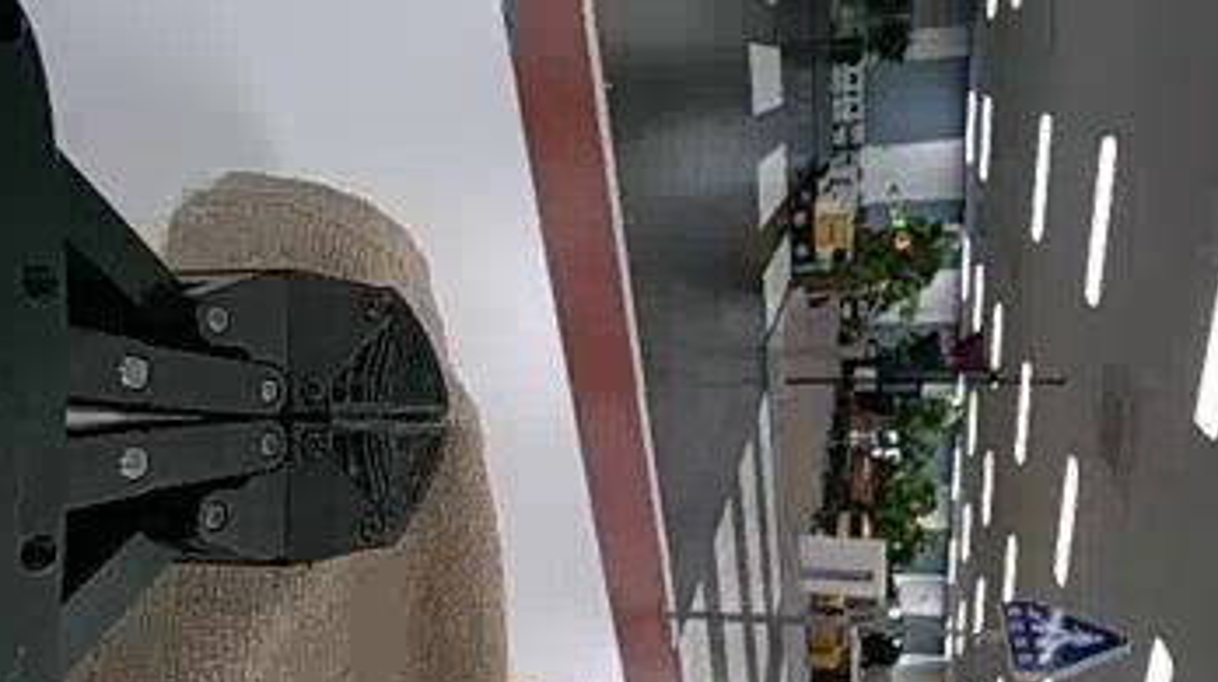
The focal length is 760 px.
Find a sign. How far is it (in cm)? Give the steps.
Position in the image: (1058, 645)
Endpoints: (1006, 641), (1125, 641)
Span in the image = 1125 - 1006 = 119 px
Real span ~ 47.0 cm
Distance = focal length * real span / span in the image = 760 * 47.0 / 119 = 300.2 cm
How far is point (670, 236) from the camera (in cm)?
391.8
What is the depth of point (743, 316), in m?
5.89
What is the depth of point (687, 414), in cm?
427.0
